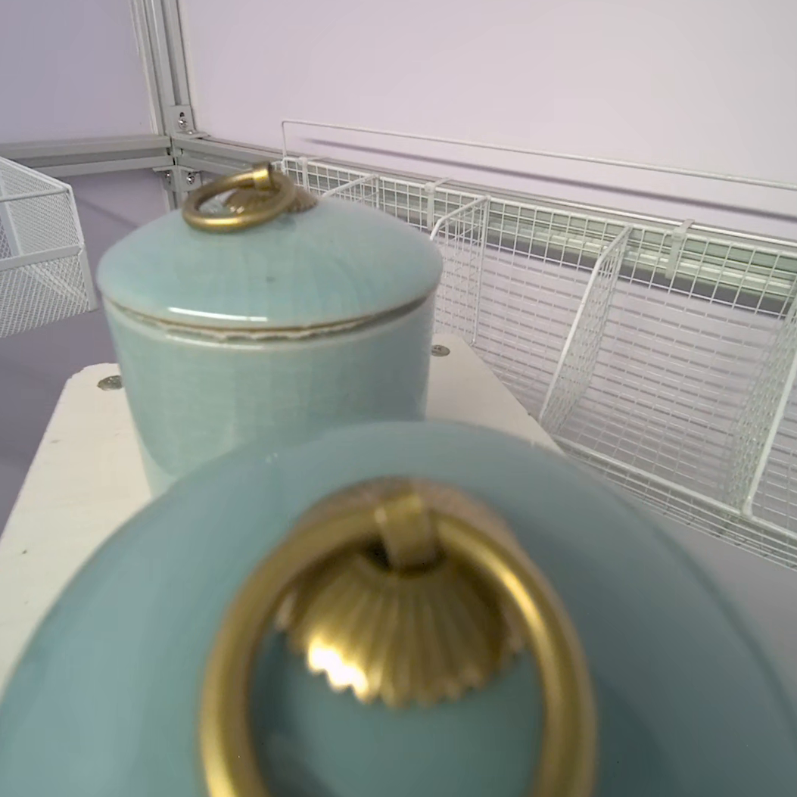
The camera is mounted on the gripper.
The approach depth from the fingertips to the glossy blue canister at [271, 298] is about 3.1 cm.
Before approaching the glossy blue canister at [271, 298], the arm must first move 2.3 cm left and 6.0 cm up.
